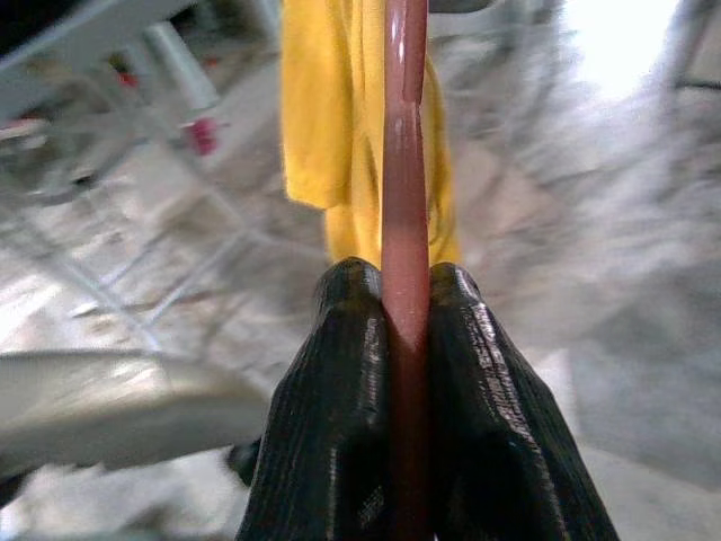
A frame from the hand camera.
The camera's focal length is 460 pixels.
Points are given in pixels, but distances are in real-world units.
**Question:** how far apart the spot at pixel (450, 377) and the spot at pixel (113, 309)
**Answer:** 1081 mm

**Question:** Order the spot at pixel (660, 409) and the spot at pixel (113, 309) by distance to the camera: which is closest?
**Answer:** The spot at pixel (660, 409)

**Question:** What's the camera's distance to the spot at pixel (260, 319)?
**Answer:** 1087 mm

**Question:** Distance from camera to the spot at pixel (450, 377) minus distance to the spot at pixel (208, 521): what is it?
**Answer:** -802 mm

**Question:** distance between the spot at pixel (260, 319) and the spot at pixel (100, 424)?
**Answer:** 749 mm

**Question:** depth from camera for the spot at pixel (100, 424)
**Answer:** 340 mm

